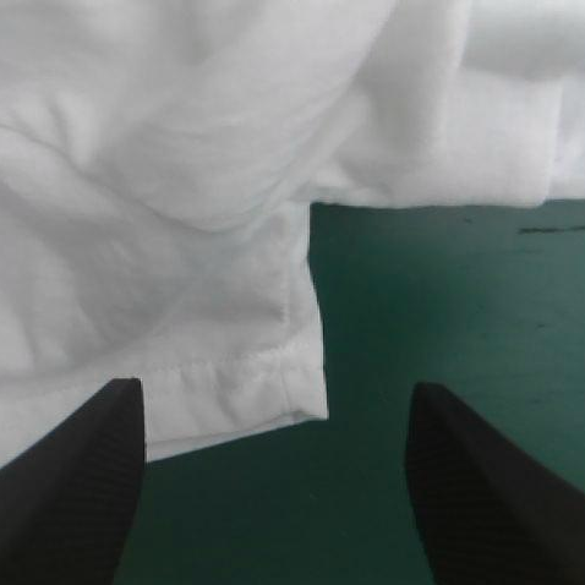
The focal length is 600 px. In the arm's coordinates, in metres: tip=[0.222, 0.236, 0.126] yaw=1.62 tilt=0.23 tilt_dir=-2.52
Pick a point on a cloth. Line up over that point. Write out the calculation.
Cloth: at (27, 134)
Spot straight below the gripper: (291, 364)
Gap right in the image ≈ -0.067 m
Gap up in the image ≈ 0.057 m
Image right, in the arm's axes = (cos(yaw), sin(yaw)) = (cos(1.62), sin(1.62)) = (-0.049, 0.999)
Image up, in the arm's axes = (-sin(yaw), cos(yaw)) = (-0.999, -0.049)
Move = gap right × image right + gap up × image up = -0.067 × (-0.049, 0.999) + 0.057 × (-0.999, -0.049) = (-0.054, -0.070) m
New position = tip + move = (0.222, 0.236) + (-0.054, -0.070) = (0.168, 0.166) m
Distance to move = √((-0.054)² + (-0.070)²) = 0.088 m
Already lined up (within 0.02 m)? 0.088 ≥ 0.02, so no
